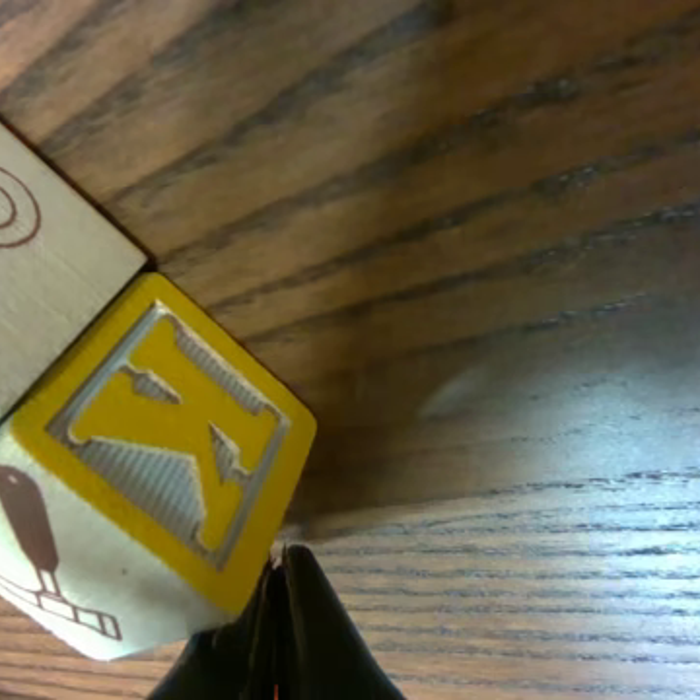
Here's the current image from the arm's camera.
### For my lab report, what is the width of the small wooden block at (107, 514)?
About 1.5 in.

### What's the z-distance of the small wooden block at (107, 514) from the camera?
About 2.3 in.

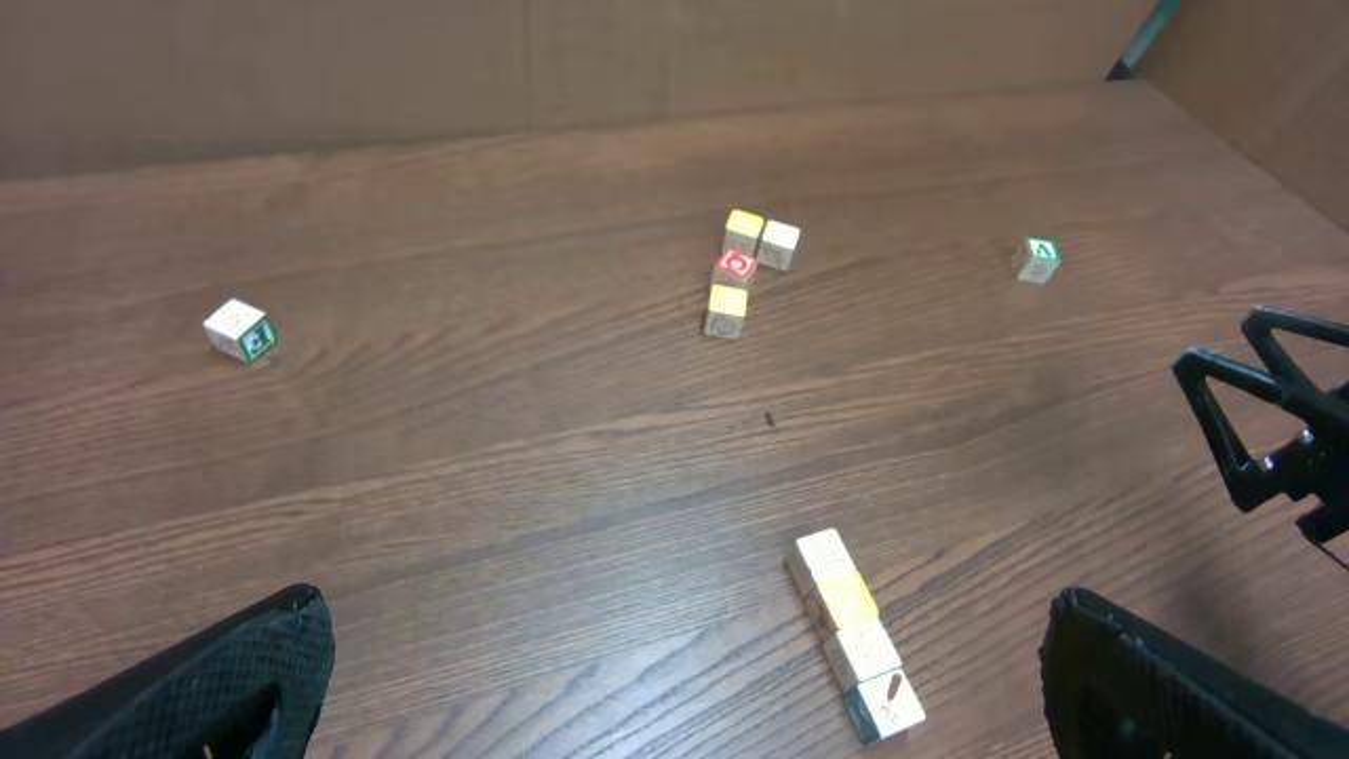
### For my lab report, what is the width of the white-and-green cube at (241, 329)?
About 1.7 in.

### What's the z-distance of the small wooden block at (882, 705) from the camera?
About 15.2 in.

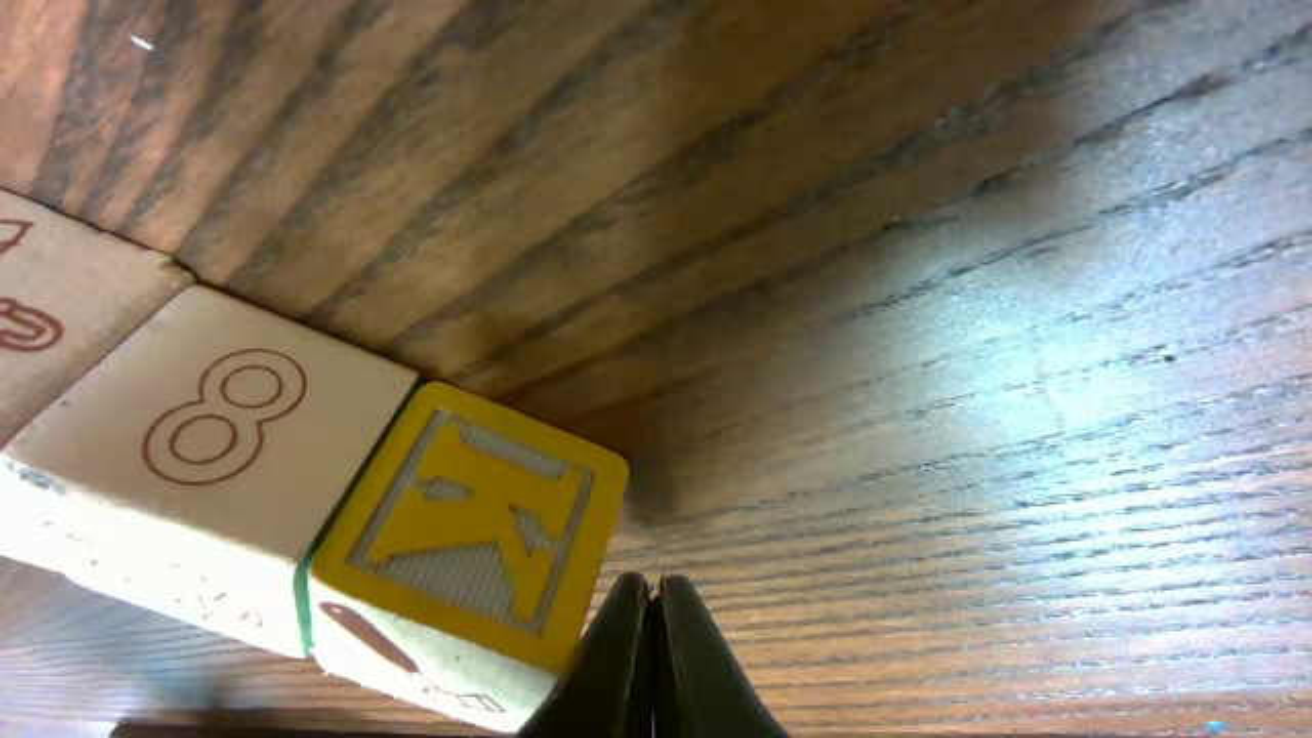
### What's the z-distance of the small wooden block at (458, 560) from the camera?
About 2.9 in.

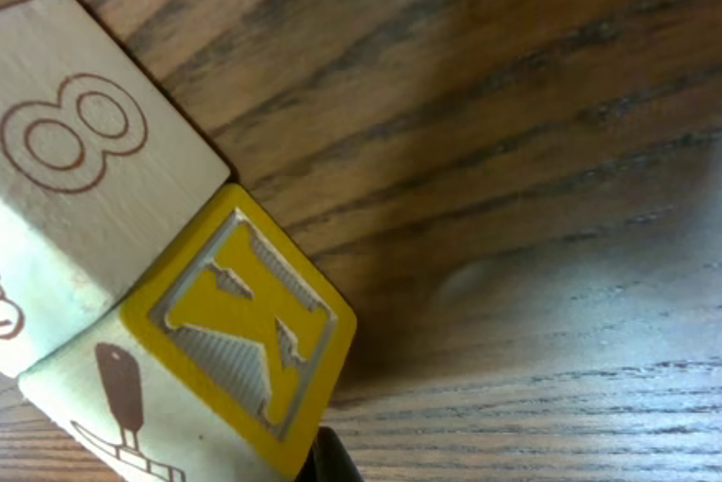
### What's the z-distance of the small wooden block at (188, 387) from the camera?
About 2.4 in.

